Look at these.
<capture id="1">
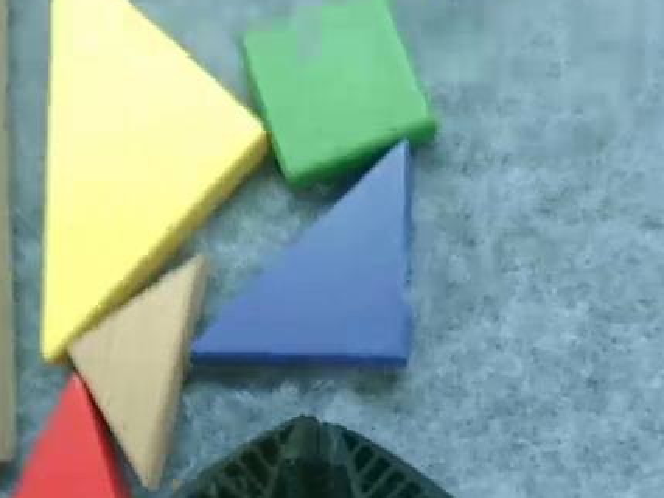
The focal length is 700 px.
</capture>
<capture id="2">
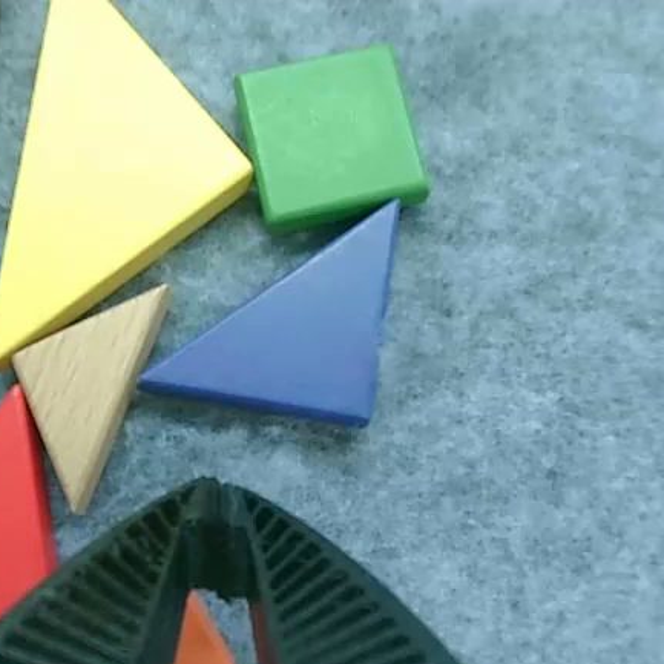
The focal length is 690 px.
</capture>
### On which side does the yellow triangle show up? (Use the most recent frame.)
Left.

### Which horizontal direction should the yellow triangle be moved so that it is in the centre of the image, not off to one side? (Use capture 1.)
Right.

